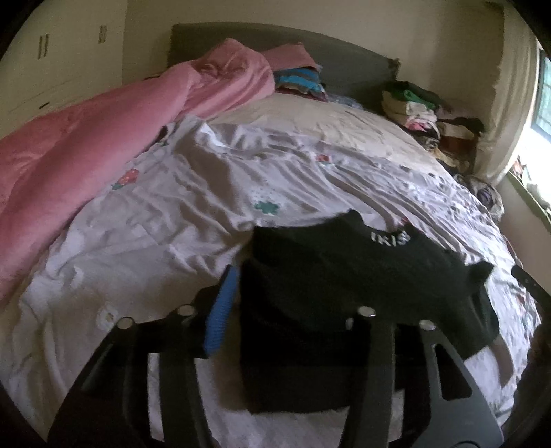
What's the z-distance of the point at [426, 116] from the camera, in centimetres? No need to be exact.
Approximately 121 cm.

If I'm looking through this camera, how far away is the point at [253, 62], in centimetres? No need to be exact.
The depth is 97 cm.

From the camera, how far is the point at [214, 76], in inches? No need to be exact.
That's 34 in.

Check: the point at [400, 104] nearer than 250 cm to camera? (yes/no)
Yes.

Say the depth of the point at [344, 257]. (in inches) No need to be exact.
I'd estimate 10 in.

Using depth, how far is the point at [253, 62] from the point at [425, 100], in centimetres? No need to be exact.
About 138 cm apart.

